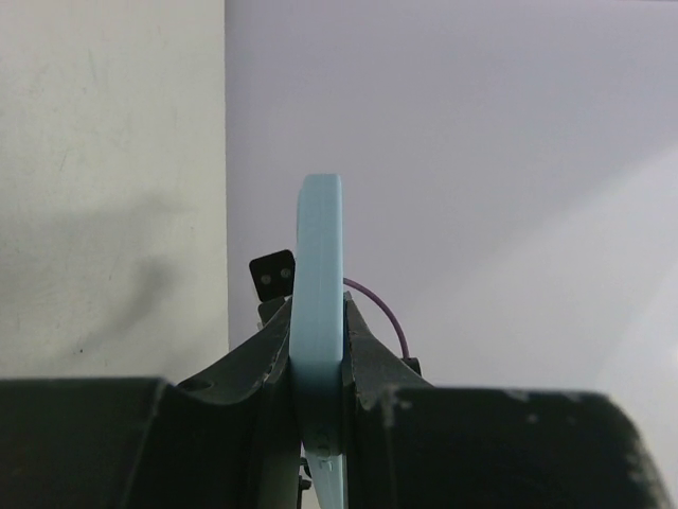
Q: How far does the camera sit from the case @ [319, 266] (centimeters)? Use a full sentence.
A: Seen from the camera, the case @ [319, 266] lies at a depth of 10 cm.
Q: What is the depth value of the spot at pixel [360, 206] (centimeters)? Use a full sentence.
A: In camera coordinates, the spot at pixel [360, 206] has a depth of 78 cm.
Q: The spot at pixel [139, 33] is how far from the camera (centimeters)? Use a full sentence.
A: The spot at pixel [139, 33] sits 37 cm from the camera.
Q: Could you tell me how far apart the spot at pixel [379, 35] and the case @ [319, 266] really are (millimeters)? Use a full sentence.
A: A straight line from the spot at pixel [379, 35] to the case @ [319, 266] would be 761 mm long.
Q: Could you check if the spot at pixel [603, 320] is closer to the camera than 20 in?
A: No.
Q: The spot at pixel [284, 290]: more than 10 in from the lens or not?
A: Yes.
